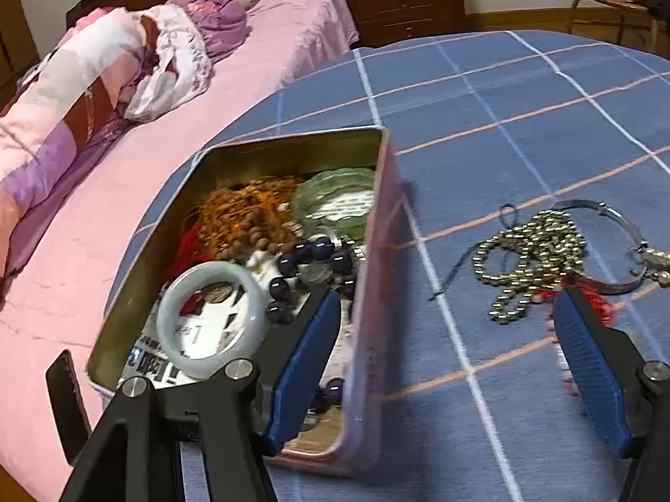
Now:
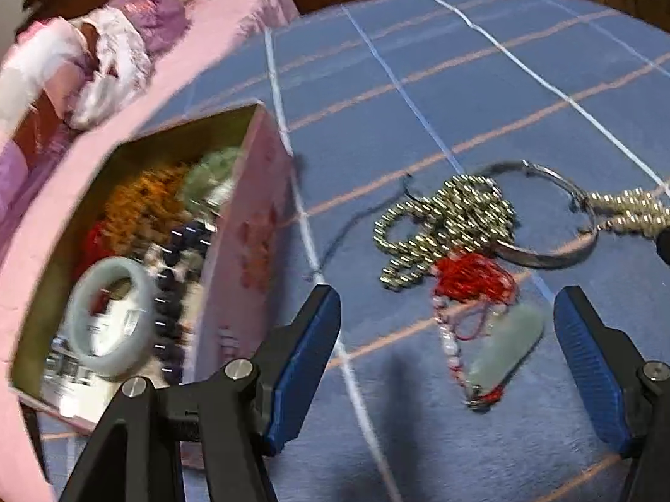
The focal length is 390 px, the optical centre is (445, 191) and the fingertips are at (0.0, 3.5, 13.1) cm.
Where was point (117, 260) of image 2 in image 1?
[223, 264]
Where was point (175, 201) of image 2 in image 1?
[281, 212]
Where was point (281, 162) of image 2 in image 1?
[396, 187]
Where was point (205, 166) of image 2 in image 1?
[316, 182]
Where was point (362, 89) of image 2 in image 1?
[465, 125]
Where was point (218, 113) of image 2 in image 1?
[332, 132]
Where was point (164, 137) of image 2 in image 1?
[270, 148]
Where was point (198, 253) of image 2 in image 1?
[325, 268]
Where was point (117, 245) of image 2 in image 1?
[214, 249]
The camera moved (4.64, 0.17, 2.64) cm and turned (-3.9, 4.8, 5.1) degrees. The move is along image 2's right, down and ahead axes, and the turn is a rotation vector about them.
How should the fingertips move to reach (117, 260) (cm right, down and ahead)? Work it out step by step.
Match in image 1: (223, 264)
Lens distortion: too large to triangulate
Depth ≈ 16.5 cm
Right of the camera ≈ -19.3 cm
Down from the camera ≈ 4.0 cm
Offset = (right, down, depth) - fingertips = (-19.3, 4.0, 16.5) - (0.0, 3.5, 13.1) = (-19.3, 0.5, 3.4) cm
If I closed now, would that point be between the fingertips? no
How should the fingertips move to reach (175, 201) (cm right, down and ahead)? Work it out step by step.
Match in image 1: (281, 212)
Lens distortion: too large to triangulate
Depth ≈ 19.8 cm
Right of the camera ≈ -16.7 cm
Down from the camera ≈ 0.6 cm
Offset = (right, down, depth) - fingertips = (-16.7, 0.6, 19.8) - (0.0, 3.5, 13.1) = (-16.7, -2.9, 6.7) cm
If I closed now, would that point be between the fingertips? no
